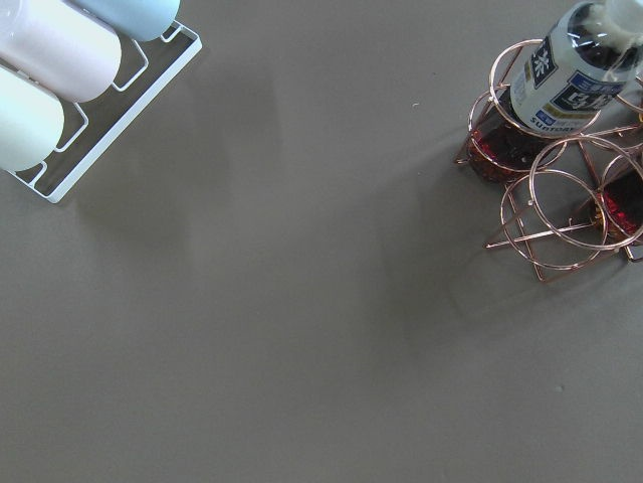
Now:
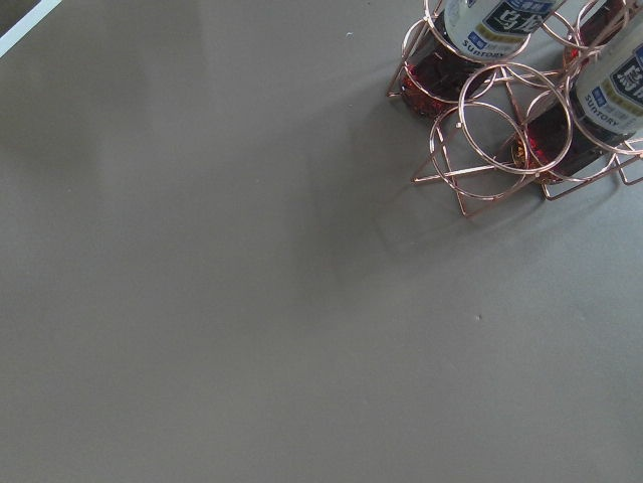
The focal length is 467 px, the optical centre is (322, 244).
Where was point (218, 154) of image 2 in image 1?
[294, 227]
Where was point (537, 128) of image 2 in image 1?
[615, 191]
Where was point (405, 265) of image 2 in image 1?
[480, 333]
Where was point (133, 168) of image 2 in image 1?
[218, 244]
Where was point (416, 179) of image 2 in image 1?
[488, 245]
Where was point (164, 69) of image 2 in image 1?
[244, 151]
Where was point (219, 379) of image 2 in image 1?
[298, 447]
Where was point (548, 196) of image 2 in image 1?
[631, 258]
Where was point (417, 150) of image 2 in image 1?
[488, 215]
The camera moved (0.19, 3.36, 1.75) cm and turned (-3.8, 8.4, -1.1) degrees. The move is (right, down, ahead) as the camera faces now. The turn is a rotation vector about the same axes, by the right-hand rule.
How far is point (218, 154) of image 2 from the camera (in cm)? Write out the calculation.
Same point in image 1: (294, 227)
Lens distortion: small
Corrected for the turn = (294, 227) rotated by (3.8, -8.4, 1.1) degrees = (224, 194)
Shift in y = 194 − 154 = 40 px
Pixels from centre = 194 − 244 = -50 px
Depth = (focal length × move down − pixels from centre × move ahead) / shift = (467 × 3.36 − (-50) × 1.75) / 40 = (1569.12 − (-87.5)) / 40 = 1656.62 / 40 = 41.4 cm
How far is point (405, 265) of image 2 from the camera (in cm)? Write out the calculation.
Same point in image 1: (480, 333)
Lens distortion: small
Corrected for the turn = (480, 333) rotated by (3.8, -8.4, 1.1) degrees = (404, 301)
Shift in y = 301 − 265 = 36 px
Pixels from centre = 301 − 244 = 57 px
Depth = (focal length × move down − pixels from centre × move ahead) / shift = (467 × 3.36 − 57 × 1.75) / 36 = (1569.12 − 99.75) / 36 = 1469.37 / 36 = 40.8 cm
